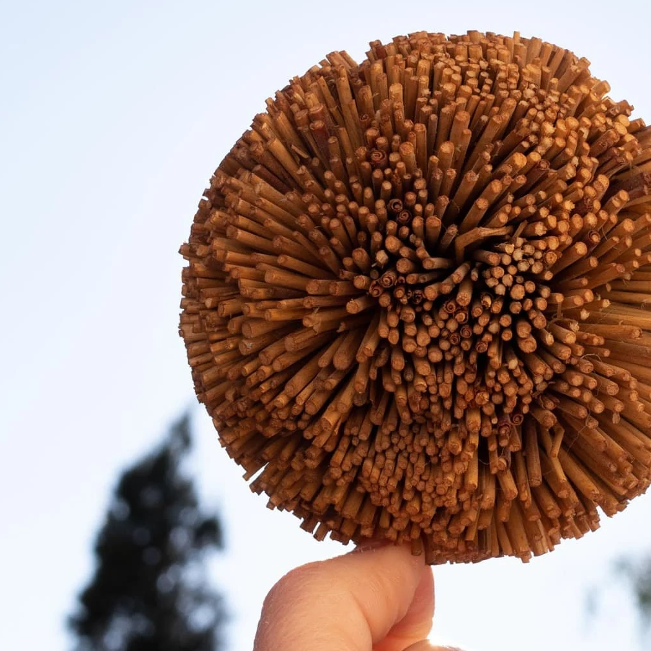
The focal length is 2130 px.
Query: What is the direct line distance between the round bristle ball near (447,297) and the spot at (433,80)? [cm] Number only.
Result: 4
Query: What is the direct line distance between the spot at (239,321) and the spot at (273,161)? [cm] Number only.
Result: 3
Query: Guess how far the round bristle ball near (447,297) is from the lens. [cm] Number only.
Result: 39
